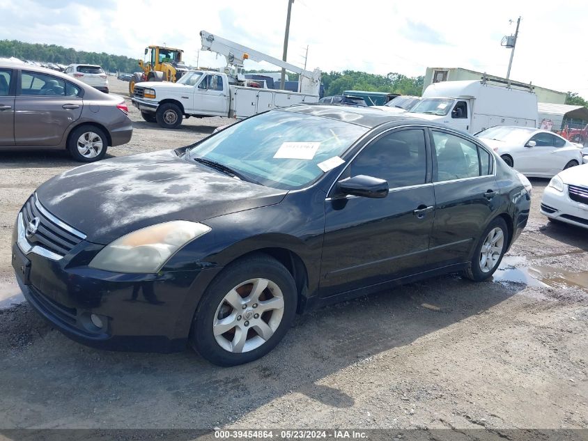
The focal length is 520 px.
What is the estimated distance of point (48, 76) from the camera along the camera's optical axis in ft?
28.5

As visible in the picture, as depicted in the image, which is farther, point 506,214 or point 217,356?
point 506,214

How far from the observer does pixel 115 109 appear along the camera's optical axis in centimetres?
936

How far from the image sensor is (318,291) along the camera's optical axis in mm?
3748

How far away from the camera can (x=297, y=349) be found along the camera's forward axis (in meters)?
3.70

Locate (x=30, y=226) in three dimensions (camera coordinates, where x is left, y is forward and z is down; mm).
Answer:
(1660, 3269, 39)

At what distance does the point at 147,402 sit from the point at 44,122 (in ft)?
23.0

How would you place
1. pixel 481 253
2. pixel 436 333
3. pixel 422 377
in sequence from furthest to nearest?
pixel 481 253
pixel 436 333
pixel 422 377

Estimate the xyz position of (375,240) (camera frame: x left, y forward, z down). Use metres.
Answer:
(-0.63, 3.99, 0.15)

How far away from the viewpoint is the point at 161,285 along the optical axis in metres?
2.89

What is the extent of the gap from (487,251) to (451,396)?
7.92ft

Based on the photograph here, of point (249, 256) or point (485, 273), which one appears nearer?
point (249, 256)

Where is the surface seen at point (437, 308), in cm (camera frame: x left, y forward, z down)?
(-131, 473, 81)

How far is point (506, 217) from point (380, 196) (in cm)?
243

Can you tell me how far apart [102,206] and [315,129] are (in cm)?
188

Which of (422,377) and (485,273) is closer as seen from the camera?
(422,377)

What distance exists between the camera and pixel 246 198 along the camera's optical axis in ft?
11.1

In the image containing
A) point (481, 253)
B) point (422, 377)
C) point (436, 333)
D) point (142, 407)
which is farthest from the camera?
point (481, 253)

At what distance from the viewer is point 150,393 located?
120 inches

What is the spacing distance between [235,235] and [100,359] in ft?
3.98

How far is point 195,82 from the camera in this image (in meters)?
18.2

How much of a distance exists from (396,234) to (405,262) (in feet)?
1.12

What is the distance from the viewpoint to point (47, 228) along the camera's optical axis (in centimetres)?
316
